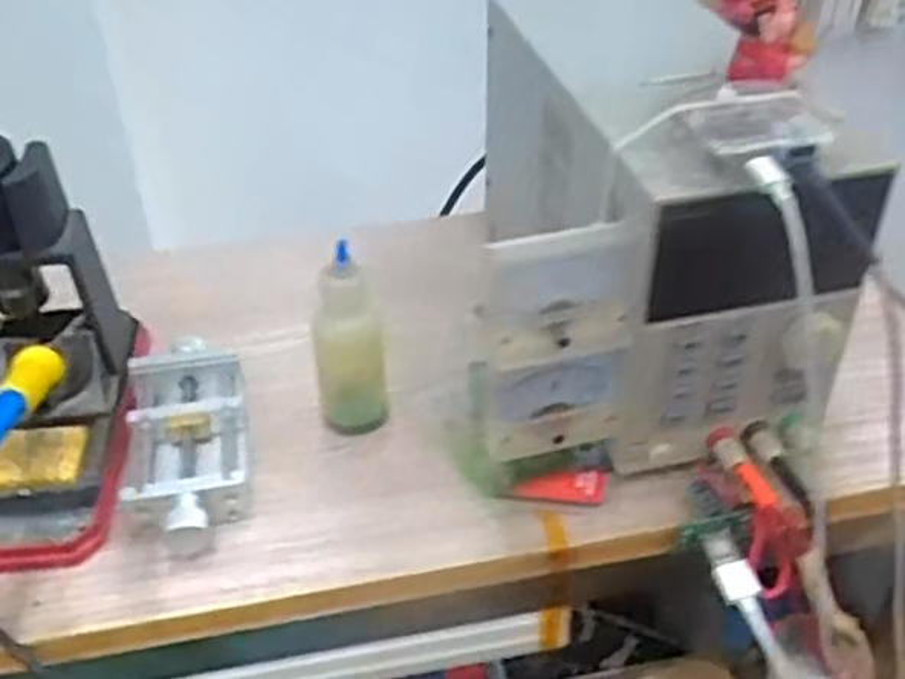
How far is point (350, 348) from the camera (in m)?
0.48
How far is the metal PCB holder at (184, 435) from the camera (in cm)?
49.1
